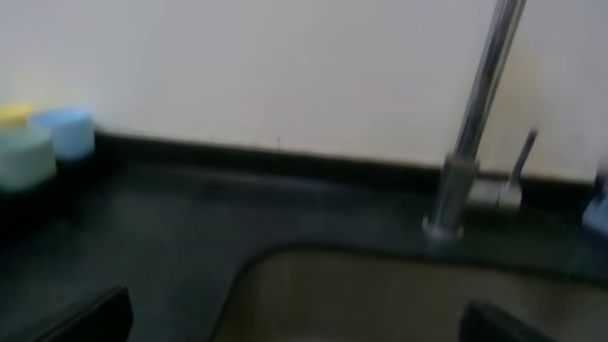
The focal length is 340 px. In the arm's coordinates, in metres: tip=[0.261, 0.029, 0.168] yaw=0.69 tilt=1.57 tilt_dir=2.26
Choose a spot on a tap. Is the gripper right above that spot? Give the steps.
Tap: at (476, 124)
Going straight down, the gripper lands: below the picture
Gap right in the picture ≈ 0.181 m
Gap up in the picture ≈ 0.271 m
Picture right, in the arm's axes = (cos(yaw), sin(yaw)) = (cos(0.69), sin(0.69)) = (0.771, 0.637)
Picture up, in the arm's axes = (-sin(yaw), cos(yaw)) = (-0.637, 0.771)
Move = gap right × picture right + gap up × picture up = 0.181 × (0.771, 0.637) + 0.271 × (-0.637, 0.771) = (-0.033, 0.324) m
Target = tip + move = (0.261, 0.029) + (-0.033, 0.324) = (0.228, 0.353) m
Length of the move = √((-0.033)² + 0.324²) = 0.326 m
Lined up (within 0.02 m)? 0.326 ≥ 0.02, so no
